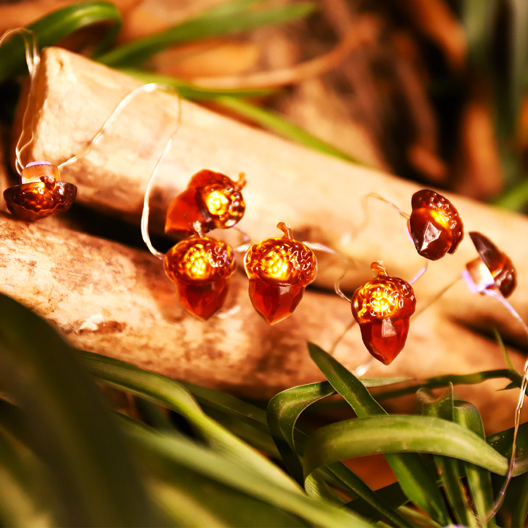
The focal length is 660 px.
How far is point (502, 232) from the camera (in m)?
0.197
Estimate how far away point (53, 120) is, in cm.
15.2
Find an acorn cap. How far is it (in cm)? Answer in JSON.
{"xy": [39, 199], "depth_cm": 13.9}
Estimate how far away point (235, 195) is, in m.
0.148
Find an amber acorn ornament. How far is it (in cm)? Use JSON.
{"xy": [383, 313], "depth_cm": 14.0}
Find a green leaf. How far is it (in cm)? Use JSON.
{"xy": [184, 407], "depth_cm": 12.8}
